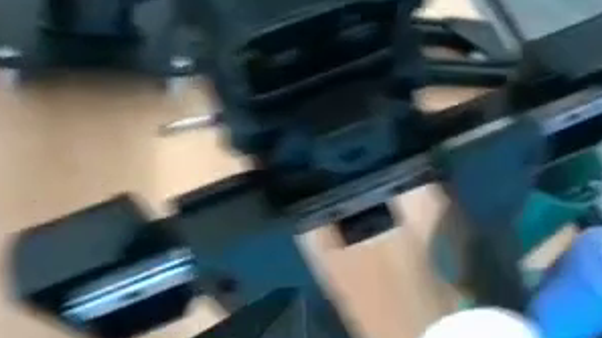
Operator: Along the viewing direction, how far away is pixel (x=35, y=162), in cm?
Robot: 43.5 centimeters
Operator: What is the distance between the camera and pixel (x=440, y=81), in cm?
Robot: 60.4 centimeters
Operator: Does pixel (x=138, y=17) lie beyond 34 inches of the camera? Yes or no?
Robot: No
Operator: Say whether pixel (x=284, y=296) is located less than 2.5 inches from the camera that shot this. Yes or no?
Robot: No
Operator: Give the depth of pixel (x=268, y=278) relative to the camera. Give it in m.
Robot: 0.169 meters
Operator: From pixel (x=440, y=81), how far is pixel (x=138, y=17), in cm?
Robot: 26.6 centimeters
